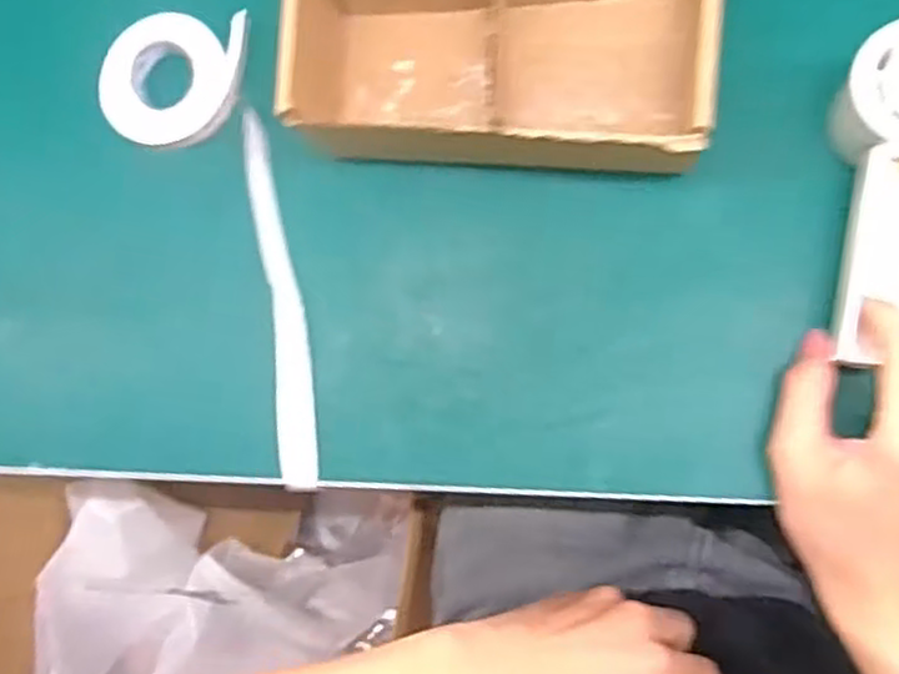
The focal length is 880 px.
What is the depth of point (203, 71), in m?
0.486
